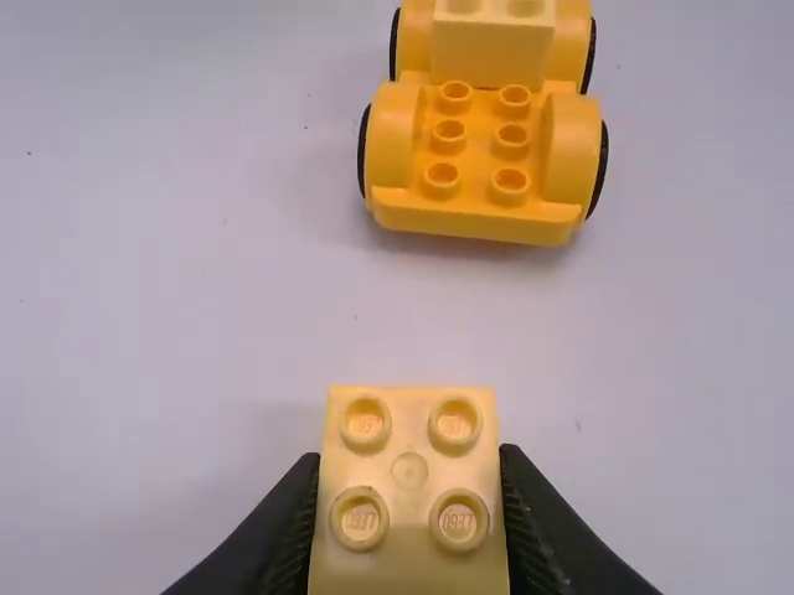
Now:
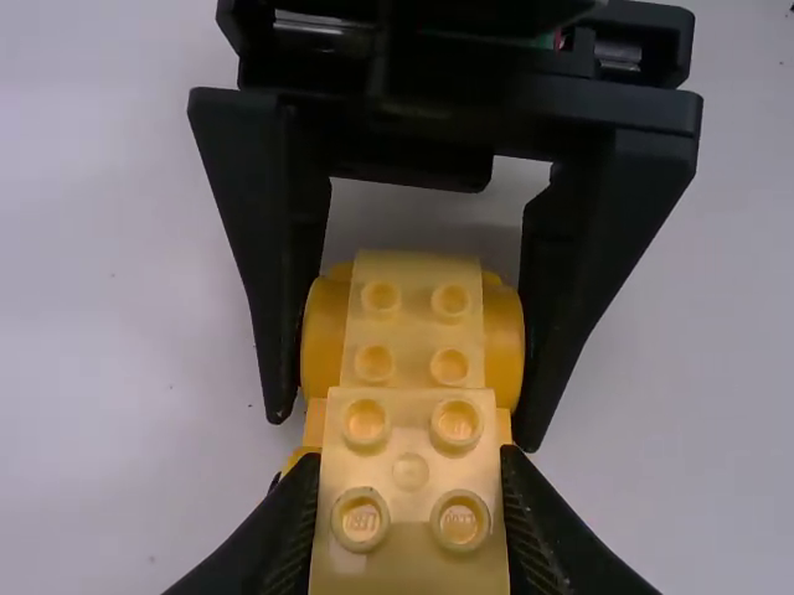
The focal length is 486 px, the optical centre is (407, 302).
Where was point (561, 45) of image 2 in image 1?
out of view
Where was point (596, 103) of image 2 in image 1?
out of view
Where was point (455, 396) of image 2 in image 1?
moved
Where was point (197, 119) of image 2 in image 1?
moved
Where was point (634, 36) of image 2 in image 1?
out of view
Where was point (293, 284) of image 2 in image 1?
moved
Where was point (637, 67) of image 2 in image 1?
out of view
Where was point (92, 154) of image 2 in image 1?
out of view
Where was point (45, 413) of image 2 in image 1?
[134, 133]
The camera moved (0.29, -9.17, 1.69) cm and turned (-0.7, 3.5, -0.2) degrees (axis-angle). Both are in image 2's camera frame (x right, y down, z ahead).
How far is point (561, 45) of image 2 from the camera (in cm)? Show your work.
Same point in image 1: out of view, so can't triangulate
Depth by eye ≈ 9.7 cm
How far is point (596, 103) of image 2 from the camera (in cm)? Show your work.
Same point in image 1: out of view, so can't triangulate
Depth by eye ≈ 9.4 cm
